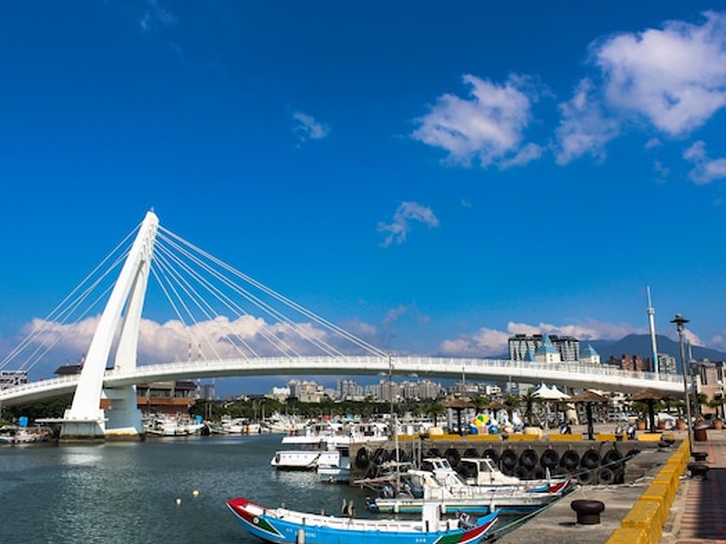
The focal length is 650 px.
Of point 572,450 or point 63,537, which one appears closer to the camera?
point 63,537

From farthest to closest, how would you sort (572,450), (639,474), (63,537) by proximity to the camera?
(572,450)
(63,537)
(639,474)

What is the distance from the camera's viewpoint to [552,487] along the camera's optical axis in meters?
24.3

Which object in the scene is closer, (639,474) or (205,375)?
(639,474)

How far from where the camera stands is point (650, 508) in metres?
7.69

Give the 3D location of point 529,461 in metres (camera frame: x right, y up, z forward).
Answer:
(7.66, -8.72, 29.97)

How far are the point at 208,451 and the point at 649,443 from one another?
43374mm

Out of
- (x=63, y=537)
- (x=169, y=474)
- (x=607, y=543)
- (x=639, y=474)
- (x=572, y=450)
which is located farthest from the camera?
(x=169, y=474)

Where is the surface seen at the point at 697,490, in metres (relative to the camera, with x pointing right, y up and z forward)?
(6.84, -4.48, 13.39)

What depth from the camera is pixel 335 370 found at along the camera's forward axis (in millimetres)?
65105

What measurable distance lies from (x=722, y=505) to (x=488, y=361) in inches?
2059

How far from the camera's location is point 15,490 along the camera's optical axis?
32415mm

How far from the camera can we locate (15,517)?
25.2 m

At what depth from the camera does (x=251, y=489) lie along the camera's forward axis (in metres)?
33.2

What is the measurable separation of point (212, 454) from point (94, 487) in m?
23.6

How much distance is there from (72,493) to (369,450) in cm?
1464

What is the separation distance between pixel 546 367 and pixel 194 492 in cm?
4070

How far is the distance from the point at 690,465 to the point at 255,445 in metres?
63.4

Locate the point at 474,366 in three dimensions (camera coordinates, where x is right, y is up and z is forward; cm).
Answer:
(1066, -903, 6244)

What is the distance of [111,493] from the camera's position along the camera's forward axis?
103ft

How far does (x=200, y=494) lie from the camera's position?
101ft

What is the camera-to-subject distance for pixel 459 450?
32.1m

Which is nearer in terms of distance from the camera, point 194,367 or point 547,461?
point 547,461
